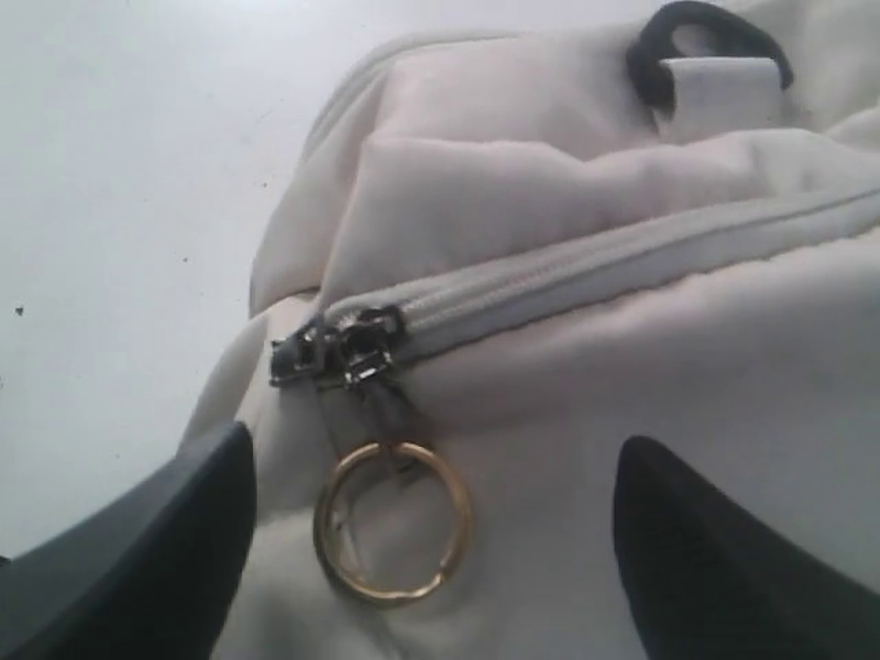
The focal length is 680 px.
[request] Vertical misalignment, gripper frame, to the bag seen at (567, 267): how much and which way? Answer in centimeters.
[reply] Just 3.2 cm up.
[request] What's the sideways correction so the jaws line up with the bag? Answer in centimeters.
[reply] My estimate is 2.6 cm to the right.
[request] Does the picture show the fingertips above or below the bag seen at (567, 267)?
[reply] In the picture, the fingertips are below the bag seen at (567, 267).
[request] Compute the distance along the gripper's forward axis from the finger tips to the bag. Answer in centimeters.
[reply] About 2.4 cm along the axis.
